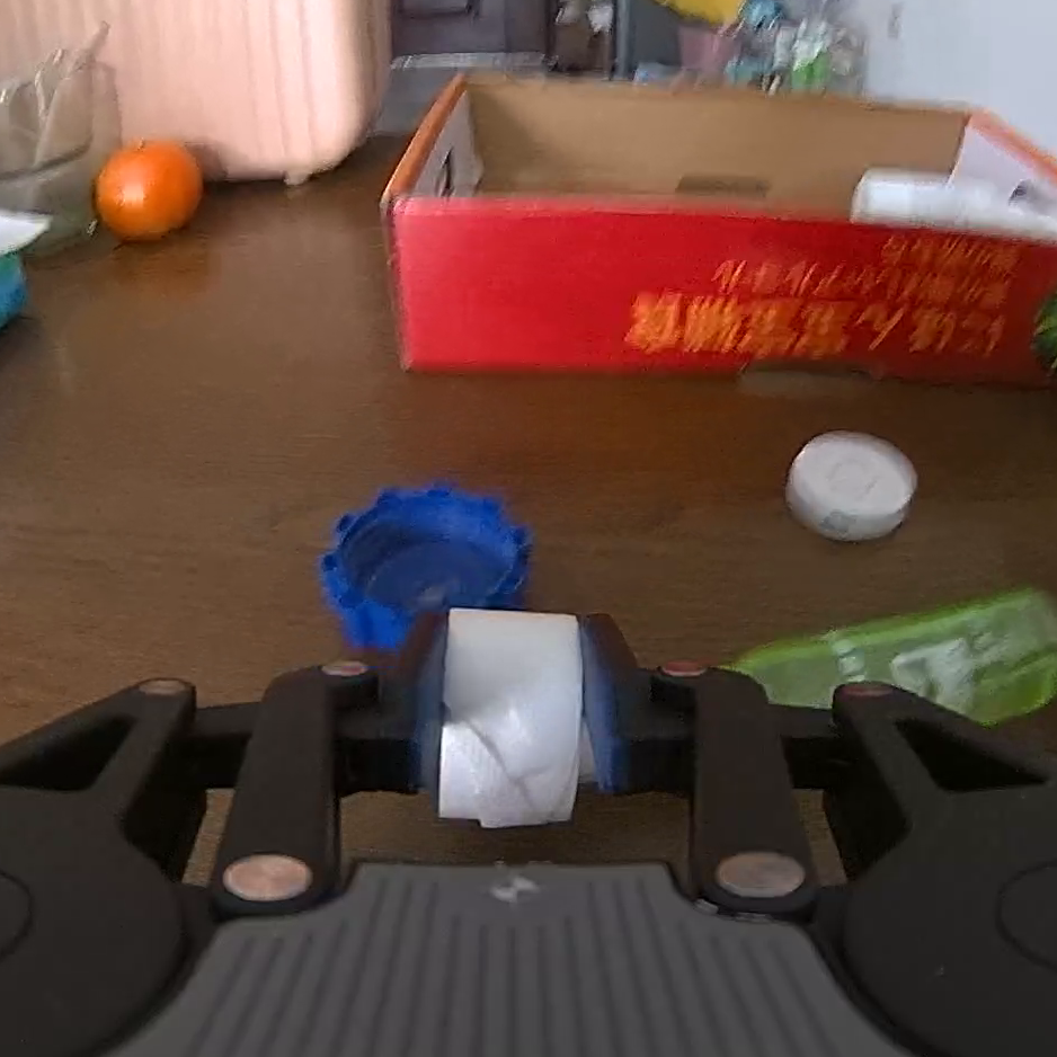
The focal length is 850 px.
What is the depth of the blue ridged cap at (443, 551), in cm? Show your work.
Physical span ≈ 5.5 cm
Opposite edges: (324, 593), (522, 524)
Span in the image = √((522 − 324)² + (593 − 524)²) = 210 px
Distance from the camera = focal length × physical span ÷ span in the image = 850 × 5.5 ÷ 210 = 22.3 cm
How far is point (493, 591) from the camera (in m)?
0.209
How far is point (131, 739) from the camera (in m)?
0.079
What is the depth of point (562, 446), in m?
0.289
